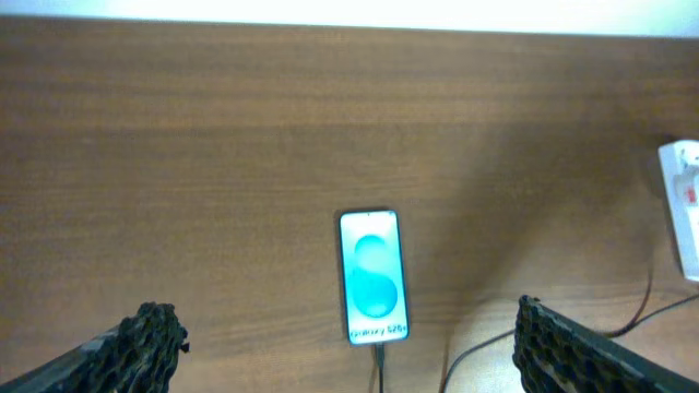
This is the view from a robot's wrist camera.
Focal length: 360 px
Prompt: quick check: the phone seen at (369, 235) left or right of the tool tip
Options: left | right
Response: right

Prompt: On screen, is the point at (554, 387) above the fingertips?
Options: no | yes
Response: no

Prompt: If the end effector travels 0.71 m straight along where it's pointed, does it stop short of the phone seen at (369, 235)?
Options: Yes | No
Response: No

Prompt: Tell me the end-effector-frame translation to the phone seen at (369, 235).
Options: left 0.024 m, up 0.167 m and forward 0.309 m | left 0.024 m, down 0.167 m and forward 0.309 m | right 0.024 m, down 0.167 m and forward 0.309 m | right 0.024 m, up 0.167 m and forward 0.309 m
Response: right 0.024 m, down 0.167 m and forward 0.309 m

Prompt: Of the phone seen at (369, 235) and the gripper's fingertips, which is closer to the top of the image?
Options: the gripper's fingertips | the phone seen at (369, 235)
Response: the phone seen at (369, 235)

